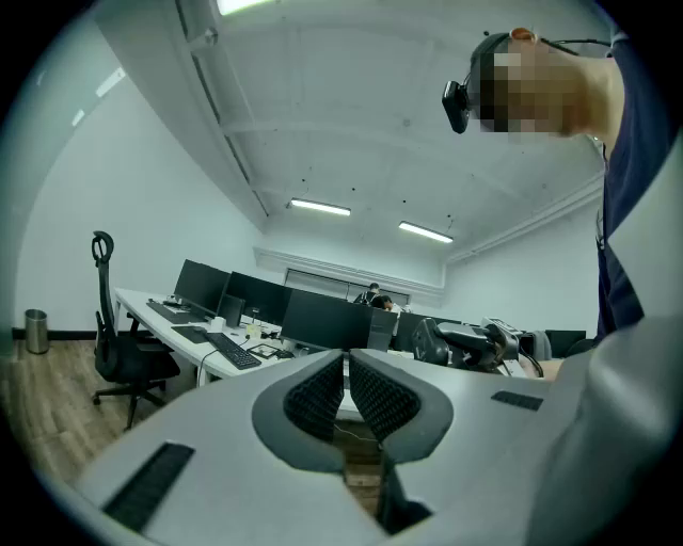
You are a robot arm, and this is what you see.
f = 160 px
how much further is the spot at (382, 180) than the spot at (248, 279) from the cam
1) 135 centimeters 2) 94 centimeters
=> 1
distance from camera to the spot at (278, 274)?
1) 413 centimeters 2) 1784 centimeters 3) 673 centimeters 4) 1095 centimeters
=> 1
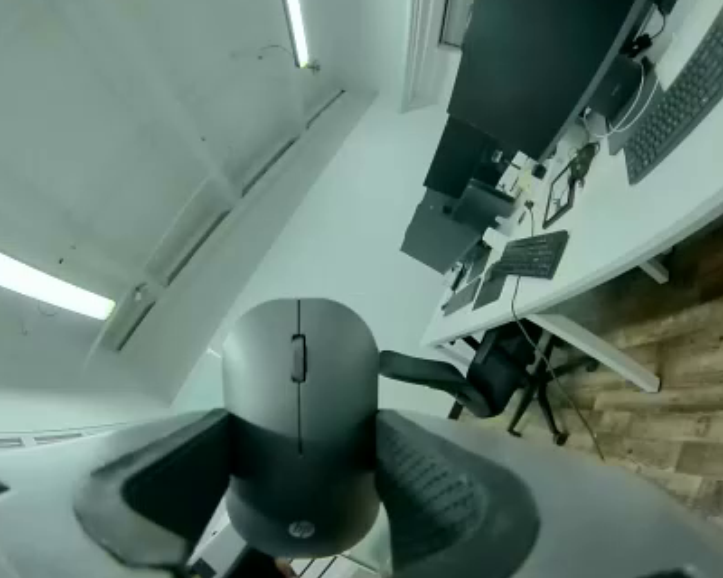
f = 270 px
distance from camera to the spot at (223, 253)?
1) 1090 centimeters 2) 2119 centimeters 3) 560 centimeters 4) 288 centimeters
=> 4
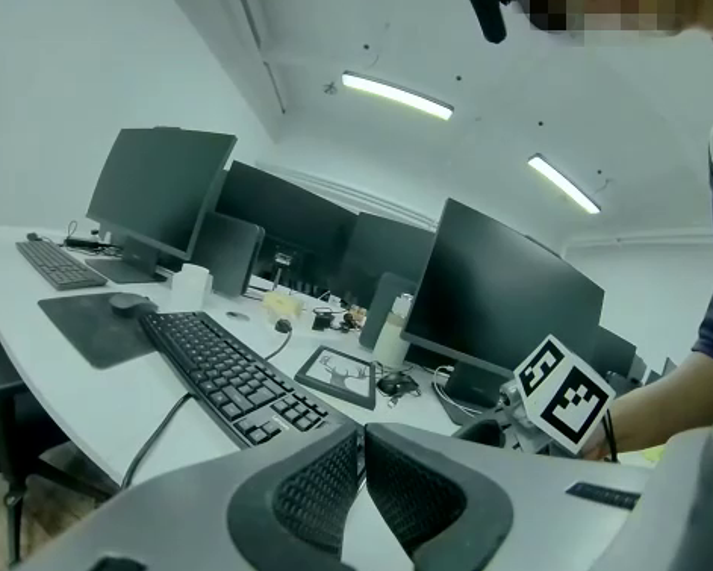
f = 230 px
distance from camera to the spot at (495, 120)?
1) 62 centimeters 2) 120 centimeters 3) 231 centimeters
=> 3
